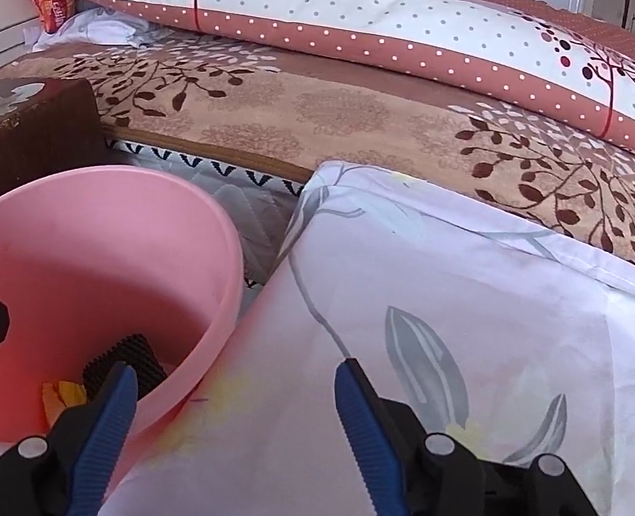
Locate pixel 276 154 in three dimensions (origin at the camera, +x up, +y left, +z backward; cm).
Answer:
(9.5, 3.6, -35.9)

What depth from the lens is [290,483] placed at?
15.7 centimetres

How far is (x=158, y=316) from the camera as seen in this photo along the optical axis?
337 millimetres

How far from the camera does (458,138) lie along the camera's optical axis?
1.269 ft

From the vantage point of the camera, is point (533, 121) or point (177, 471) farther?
point (533, 121)

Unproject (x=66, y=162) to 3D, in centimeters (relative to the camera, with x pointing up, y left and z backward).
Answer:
(10.0, 24.8, -34.0)

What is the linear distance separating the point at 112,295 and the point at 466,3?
559 millimetres

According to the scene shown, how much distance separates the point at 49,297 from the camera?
0.284 meters

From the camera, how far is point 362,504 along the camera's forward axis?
0.154 meters

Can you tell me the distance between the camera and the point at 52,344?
0.298 m

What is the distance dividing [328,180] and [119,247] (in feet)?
0.586

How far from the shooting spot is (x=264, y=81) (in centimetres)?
45.0

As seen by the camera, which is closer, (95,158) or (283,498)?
(283,498)

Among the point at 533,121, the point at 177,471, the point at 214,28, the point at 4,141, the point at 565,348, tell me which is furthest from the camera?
the point at 214,28

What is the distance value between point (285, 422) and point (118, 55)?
2.035 feet

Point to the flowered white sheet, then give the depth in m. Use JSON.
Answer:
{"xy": [471, 346], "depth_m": 0.223}

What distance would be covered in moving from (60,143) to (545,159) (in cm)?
50.2

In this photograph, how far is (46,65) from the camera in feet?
1.743
